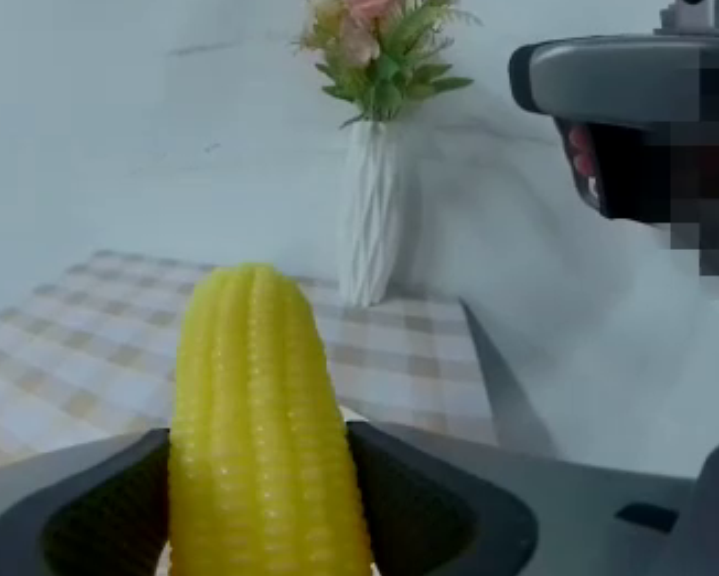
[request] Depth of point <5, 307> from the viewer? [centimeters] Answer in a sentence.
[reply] The depth is 29 centimeters.
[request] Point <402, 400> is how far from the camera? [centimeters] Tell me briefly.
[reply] Looks like 30 centimeters.
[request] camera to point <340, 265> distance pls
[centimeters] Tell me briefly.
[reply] Depth: 40 centimeters.
